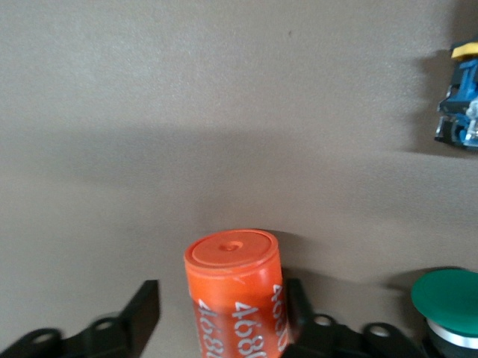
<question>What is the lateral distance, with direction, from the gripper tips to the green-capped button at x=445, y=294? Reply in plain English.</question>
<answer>The left/right gap between the gripper fingers and the green-capped button at x=445, y=294 measures 10.4 centimeters to the right.</answer>
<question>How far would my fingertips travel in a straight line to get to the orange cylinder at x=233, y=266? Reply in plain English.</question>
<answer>The gap from the gripper tips to the orange cylinder at x=233, y=266 is around 5.1 centimeters.</answer>
